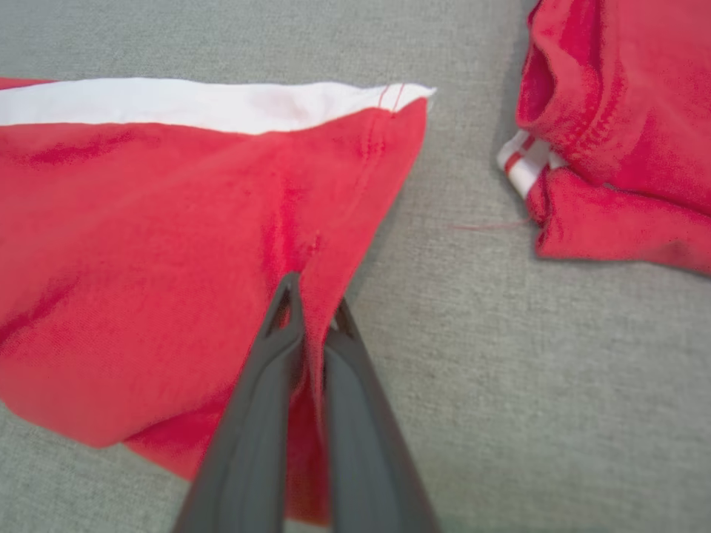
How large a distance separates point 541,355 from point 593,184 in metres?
0.06

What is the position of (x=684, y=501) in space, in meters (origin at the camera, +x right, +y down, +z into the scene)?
(0.095, 0.068, 0.109)

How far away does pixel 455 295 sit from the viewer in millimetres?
129

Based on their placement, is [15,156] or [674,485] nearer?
[674,485]

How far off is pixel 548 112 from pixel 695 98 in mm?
63

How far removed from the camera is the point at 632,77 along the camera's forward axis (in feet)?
0.41

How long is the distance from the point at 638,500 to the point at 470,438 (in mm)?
49

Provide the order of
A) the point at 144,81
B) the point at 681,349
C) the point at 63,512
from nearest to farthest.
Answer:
the point at 63,512
the point at 681,349
the point at 144,81

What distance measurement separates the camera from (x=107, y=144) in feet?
0.48

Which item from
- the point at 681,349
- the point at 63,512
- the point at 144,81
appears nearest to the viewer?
the point at 63,512

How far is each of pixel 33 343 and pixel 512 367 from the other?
0.522 ft

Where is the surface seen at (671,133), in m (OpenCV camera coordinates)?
(0.103, -0.043, 0.126)

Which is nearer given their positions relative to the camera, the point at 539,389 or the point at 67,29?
the point at 539,389

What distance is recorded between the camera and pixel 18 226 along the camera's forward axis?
0.13m

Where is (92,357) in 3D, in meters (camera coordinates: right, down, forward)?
(-0.085, 0.030, 0.107)

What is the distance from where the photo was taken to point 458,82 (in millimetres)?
174

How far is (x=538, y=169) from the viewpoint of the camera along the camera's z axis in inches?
5.33

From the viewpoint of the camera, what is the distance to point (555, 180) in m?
0.13

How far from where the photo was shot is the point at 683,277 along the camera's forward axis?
13.3 cm

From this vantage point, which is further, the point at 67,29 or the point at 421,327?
the point at 67,29

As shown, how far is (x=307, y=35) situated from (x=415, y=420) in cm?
19.4

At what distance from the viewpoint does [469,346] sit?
0.12 meters

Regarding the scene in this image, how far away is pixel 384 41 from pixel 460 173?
0.307 feet
